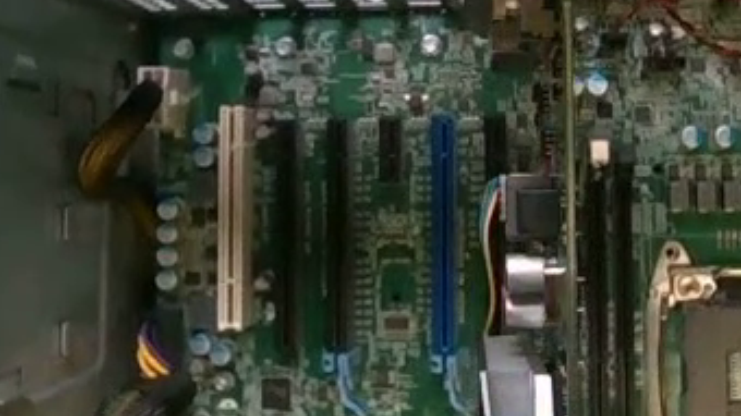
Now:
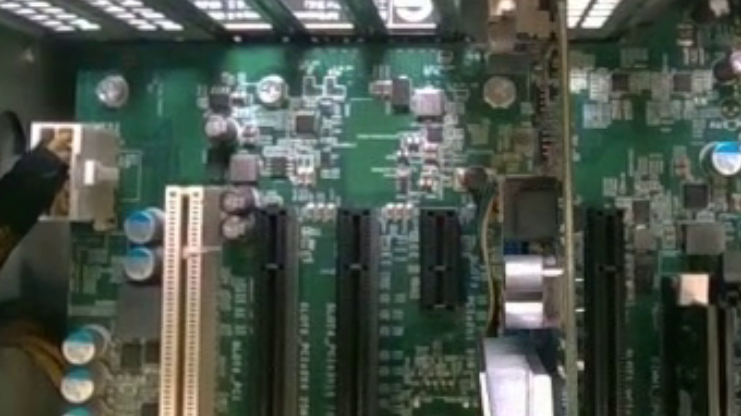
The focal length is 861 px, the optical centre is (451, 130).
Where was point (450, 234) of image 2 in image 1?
[399, 135]
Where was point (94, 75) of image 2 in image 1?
[172, 38]
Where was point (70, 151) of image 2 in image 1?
[162, 84]
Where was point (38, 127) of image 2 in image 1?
[141, 69]
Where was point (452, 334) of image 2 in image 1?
[401, 199]
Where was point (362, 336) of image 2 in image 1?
[344, 202]
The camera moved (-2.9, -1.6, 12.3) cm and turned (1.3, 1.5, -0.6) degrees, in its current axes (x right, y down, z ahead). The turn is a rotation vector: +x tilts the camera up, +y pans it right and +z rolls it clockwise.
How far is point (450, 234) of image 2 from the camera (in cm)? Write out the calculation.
Match in image 1: (399, 135)
Lens distortion: small
With the camera's turn undone = (399, 135) rotated by (-1.3, -1.5, 0.6) degrees = (376, 154)
Shift in y = 154 − 234 = -80 px
Pixels from centre = 154 − 130 = 24 px
Depth = (focal length × move down − pixels from centre × move ahead) / shift = (861 × (-1.6) − 24 × 12.3) / (-80) = (-1377.6 − 295.2) / (-80) = -1672.8 / (-80) = 20.9 cm
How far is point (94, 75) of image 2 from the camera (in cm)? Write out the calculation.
Match in image 1: (172, 38)
Lens distortion: small
With the camera's turn undone = (172, 38) rotated by (-1.3, -1.5, 0.6) degrees = (148, 54)
Shift in x = 148 − 94 = 54 px
Pixels from centre = 148 − 451 = -303 px
Depth = (focal length × move right − pixels from centre × move ahead) / shift = (861 × (-2.9) − (-303) × 12.3) / 54 = (-2496.9 − (-3726.9)) / 54 = 1230 / 54 = 22.8 cm
